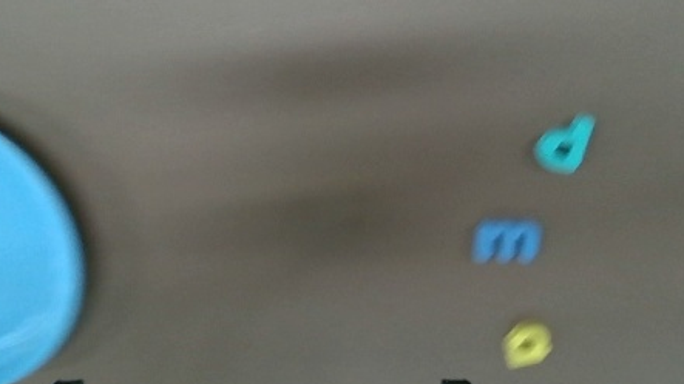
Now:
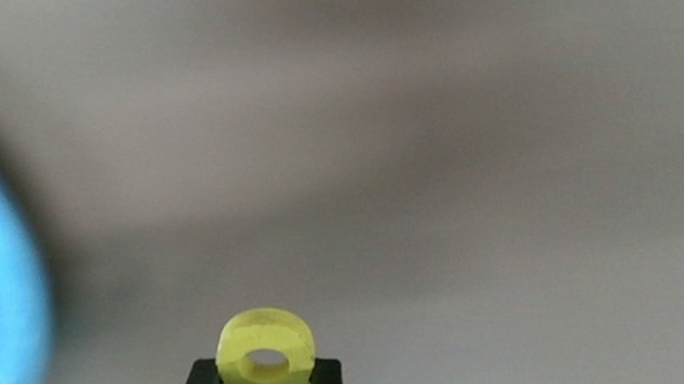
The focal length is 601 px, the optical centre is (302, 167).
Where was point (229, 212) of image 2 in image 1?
[212, 243]
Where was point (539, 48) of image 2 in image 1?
[403, 162]
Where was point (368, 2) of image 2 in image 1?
[308, 127]
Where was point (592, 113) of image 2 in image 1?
[433, 202]
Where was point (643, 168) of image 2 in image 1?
[463, 238]
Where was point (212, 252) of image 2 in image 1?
[198, 268]
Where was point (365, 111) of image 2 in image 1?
[301, 189]
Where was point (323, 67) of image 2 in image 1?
[279, 161]
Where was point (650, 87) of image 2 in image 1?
[466, 190]
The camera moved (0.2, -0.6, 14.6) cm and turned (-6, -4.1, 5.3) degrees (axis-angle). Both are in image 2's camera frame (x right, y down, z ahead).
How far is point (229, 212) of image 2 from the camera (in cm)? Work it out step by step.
In image 1: (212, 243)
Lens distortion: small
Corrected for the turn = (212, 243) rotated by (6, 4.1, -5.3) degrees = (260, 185)
Disparity in x = 260 - 229 = 31 px
Pixels from centre = 260 - 302 = -42 px
Depth = (focal length · move right - pixels from centre · move ahead) / disparity = (601 · 0.2 - (-42) · 14.6) / 31 = (120.2 - (-613.2)) / 31 = 733.4 / 31 = 23.7 cm
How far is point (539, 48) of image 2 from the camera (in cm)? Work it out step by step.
In image 1: (403, 162)
Lens distortion: small
Corrected for the turn = (403, 162) rotated by (6, 4.1, -5.3) degrees = (445, 87)
Disparity in x = 445 - 539 = -94 px
Pixels from centre = 445 - 302 = 143 px
Depth = (focal length · move right - pixels from centre · move ahead) / disparity = (601 · 0.2 - 143 · 14.6) / (-94) = (120.2 - 2087.8) / (-94) = -1967.6 / (-94) = 20.9 cm
